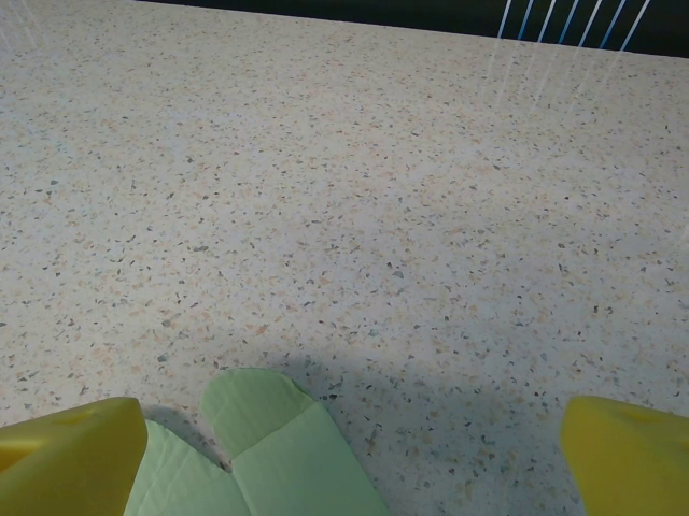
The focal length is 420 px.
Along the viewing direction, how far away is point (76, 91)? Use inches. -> ~12.1 inches
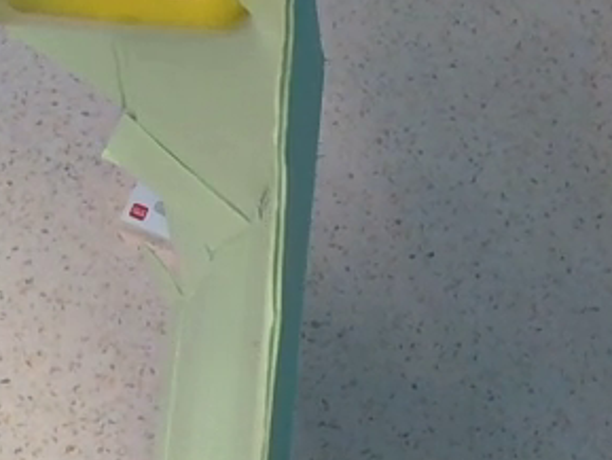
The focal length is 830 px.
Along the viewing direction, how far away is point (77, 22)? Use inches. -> ~4.1 inches
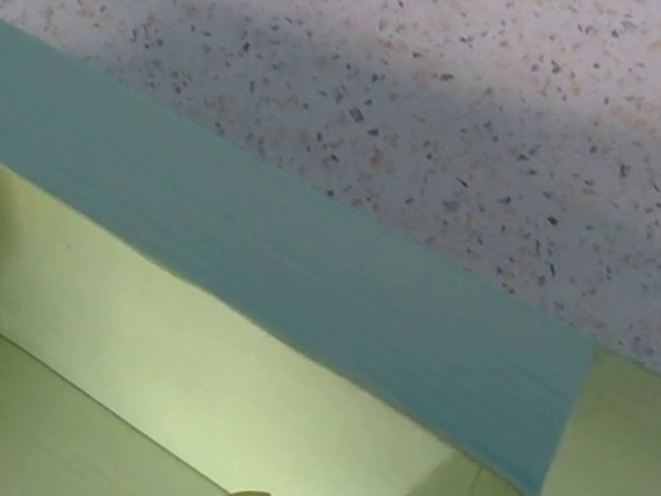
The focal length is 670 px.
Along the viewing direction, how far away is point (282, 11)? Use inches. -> ~8.5 inches
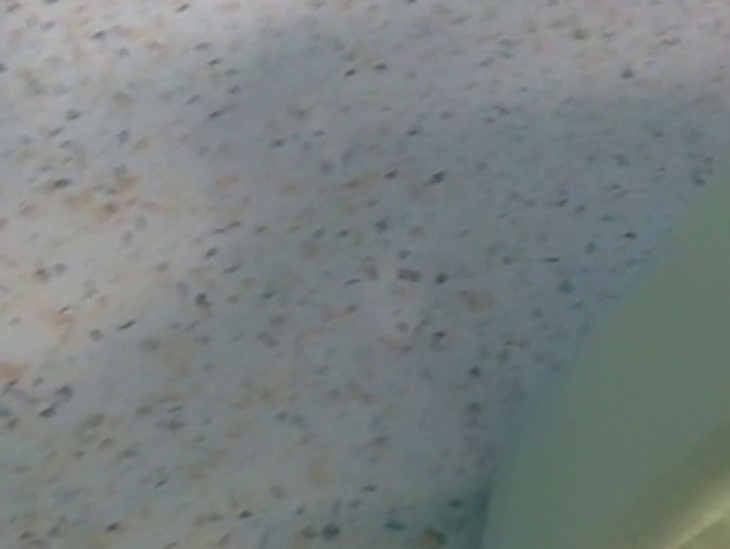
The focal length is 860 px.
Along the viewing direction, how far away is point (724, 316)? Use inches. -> ~3.2 inches
